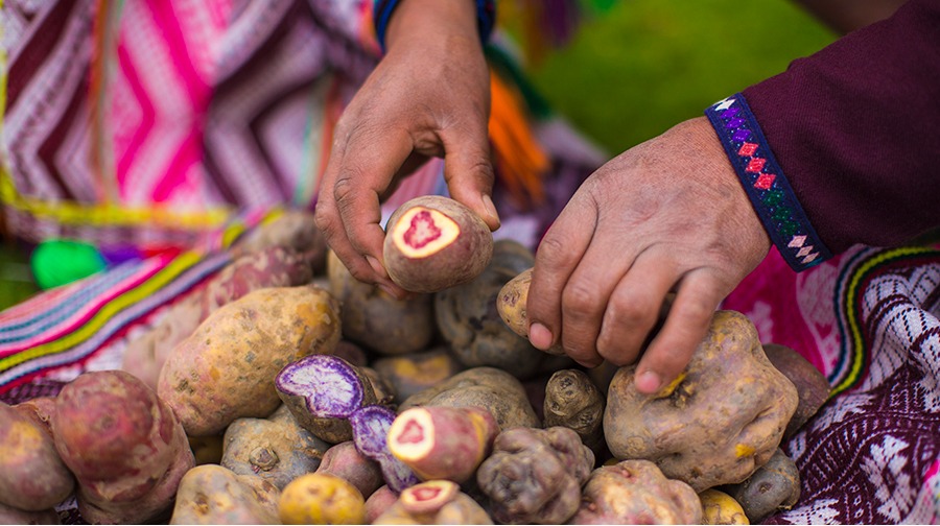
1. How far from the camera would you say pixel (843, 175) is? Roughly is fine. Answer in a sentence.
Pixel (843, 175) appears at a camera distance of 60 cm.
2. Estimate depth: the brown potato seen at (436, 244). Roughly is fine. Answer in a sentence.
Measured from the camera, the brown potato seen at (436, 244) is 61 cm away.
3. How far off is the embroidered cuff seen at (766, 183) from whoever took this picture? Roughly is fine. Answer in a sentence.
The distance between the lens and the embroidered cuff seen at (766, 183) is 61 cm.
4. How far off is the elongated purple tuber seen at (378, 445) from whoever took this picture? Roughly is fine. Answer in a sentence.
Looking through the camera, the elongated purple tuber seen at (378, 445) is about 60 cm away.
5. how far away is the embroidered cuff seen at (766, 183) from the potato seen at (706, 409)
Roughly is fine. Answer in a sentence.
The estimated distance from the embroidered cuff seen at (766, 183) to the potato seen at (706, 409) is 12 cm.
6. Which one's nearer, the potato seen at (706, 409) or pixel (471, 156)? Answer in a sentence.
From the camera's viewpoint, the closer of the potato seen at (706, 409) and pixel (471, 156) is the potato seen at (706, 409).
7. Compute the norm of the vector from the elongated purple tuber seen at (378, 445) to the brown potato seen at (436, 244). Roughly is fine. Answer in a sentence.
The distance separating the elongated purple tuber seen at (378, 445) and the brown potato seen at (436, 244) is roughly 10 cm.
